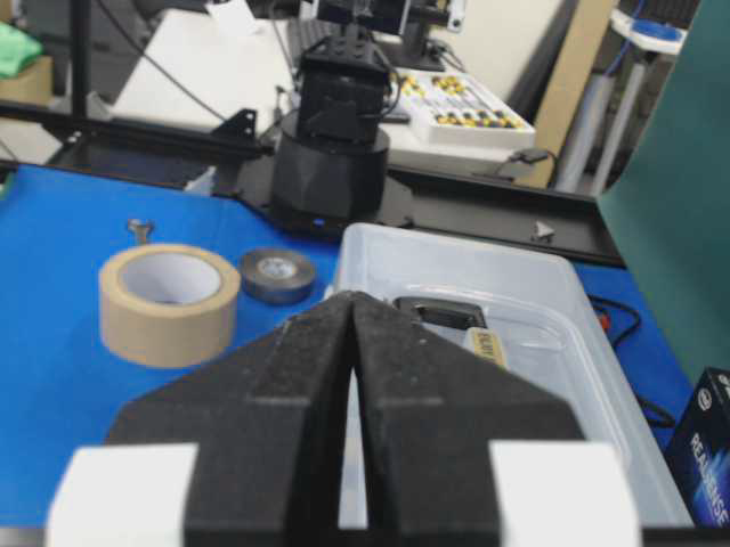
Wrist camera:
Looking through the camera, pixel (107, 365) is about 0.560 m away.
The depth of pixel (668, 403) is 0.647 m.
From the lens, pixel (79, 312) is about 0.609 m away.
The distance separating pixel (668, 403) and pixel (194, 501) is roughly 0.643 m.
Of pixel (194, 501) and pixel (38, 309), nearest the camera position is pixel (194, 501).
Pixel (397, 476) appears at a camera distance of 0.080 m.
The depth of pixel (390, 438) is 0.085 m.
The distance from pixel (79, 312) to pixel (107, 365) is 0.074 m.
